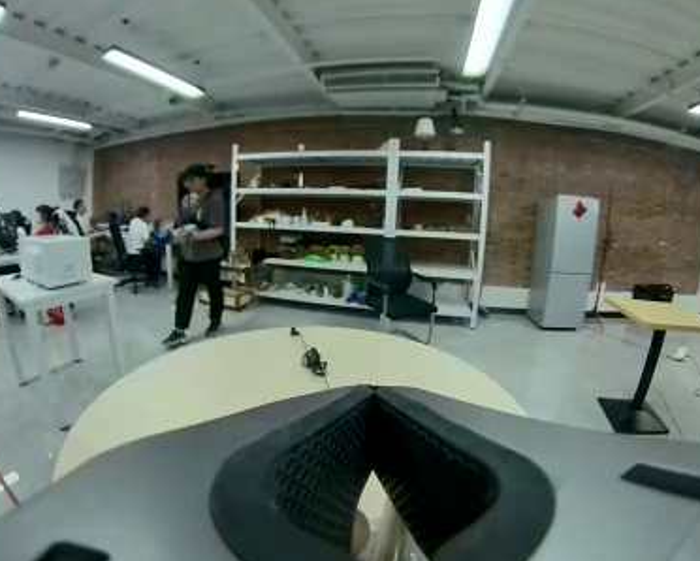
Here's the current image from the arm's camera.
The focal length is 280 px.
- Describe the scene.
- A gripper is held over a round, pale table in a large room with strip lights on the ceiling. A person in dark trousers walks past white shelves, and others are gathered at the left. An office chair stands in front of the shelves, with a tall silver appliance off to the right.
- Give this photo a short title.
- Gripper's View of a Busy Workshop
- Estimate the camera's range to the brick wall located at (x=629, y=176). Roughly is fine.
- 256 cm
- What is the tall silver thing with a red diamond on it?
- It looks like a fridge.
